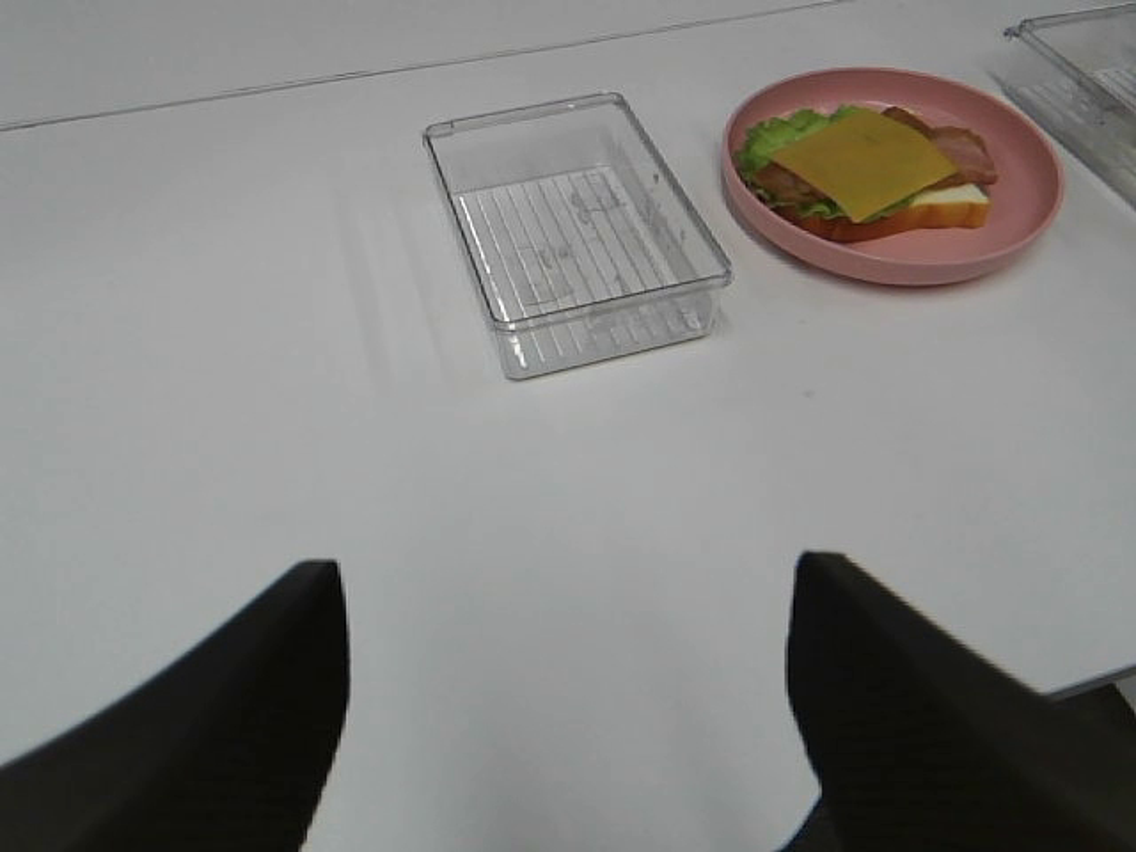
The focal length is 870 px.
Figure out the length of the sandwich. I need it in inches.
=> 6.3 inches
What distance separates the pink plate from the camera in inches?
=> 21.1 inches
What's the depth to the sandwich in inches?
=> 21.4 inches
